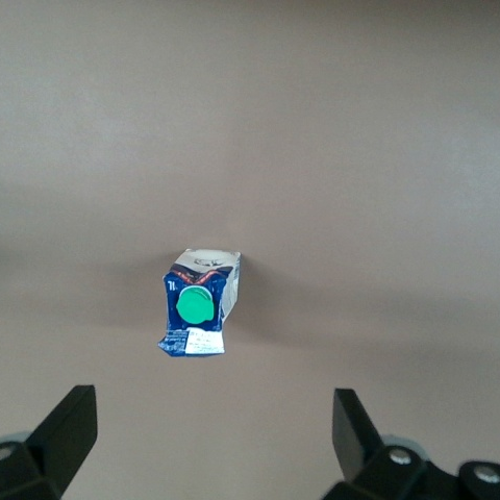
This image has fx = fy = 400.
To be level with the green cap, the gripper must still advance 23.3 centimeters.
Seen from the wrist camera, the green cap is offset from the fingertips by 3.6 centimeters left.
